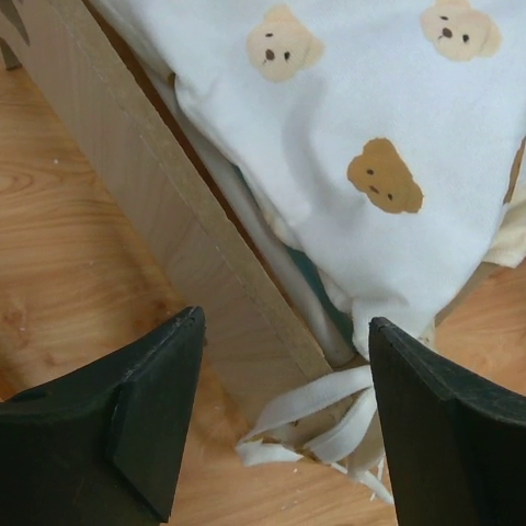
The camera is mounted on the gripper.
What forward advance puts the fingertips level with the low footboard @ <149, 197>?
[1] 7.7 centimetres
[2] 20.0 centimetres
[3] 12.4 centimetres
1
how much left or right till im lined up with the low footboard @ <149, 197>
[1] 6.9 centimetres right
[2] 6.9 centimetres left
2
